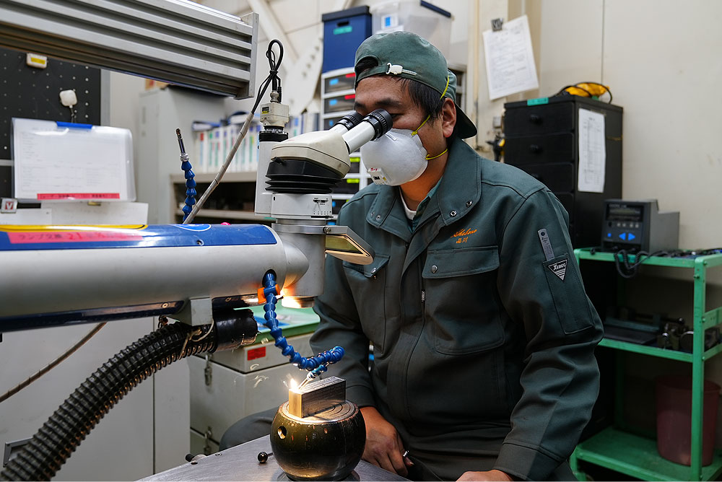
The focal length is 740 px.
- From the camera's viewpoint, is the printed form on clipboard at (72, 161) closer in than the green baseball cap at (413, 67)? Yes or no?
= no
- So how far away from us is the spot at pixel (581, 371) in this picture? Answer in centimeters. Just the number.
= 113.5
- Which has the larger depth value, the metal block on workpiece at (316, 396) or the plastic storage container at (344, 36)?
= plastic storage container
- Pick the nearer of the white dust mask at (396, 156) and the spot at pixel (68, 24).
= spot at pixel (68, 24)
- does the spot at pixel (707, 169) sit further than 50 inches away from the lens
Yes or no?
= yes
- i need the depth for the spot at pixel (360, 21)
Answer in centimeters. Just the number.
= 229.4
